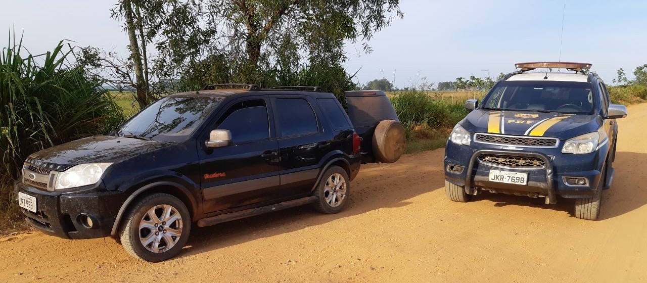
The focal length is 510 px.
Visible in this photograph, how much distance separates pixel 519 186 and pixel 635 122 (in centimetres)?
1548

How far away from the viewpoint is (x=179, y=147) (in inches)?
197

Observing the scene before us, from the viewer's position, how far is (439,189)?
8.12m

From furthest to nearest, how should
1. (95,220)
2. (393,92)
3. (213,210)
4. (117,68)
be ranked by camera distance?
1. (393,92)
2. (117,68)
3. (213,210)
4. (95,220)

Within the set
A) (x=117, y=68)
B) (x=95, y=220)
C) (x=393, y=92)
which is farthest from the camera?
(x=393, y=92)

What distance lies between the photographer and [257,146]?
5.64 m

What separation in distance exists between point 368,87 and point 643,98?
91.8 feet

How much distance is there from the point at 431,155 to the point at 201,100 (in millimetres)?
7119

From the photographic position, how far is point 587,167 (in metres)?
5.93

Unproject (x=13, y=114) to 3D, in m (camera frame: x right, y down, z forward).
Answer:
(-3.52, -0.31, 5.77)

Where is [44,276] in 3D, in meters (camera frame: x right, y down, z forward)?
(-2.40, 1.16, 4.36)

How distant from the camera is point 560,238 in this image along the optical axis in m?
5.66

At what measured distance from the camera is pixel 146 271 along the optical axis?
4.45 meters

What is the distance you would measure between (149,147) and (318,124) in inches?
89.7

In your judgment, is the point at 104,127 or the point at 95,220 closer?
the point at 95,220

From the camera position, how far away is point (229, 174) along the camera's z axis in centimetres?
534

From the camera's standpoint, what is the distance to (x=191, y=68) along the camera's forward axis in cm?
880

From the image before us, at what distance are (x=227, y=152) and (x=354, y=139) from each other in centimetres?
210

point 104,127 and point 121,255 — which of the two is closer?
point 121,255

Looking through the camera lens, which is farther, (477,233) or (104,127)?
(104,127)

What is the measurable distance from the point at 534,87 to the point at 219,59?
519cm

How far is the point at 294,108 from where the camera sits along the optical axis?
6.28 metres

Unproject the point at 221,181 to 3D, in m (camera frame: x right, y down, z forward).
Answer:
(-1.06, 0.42, 5.26)
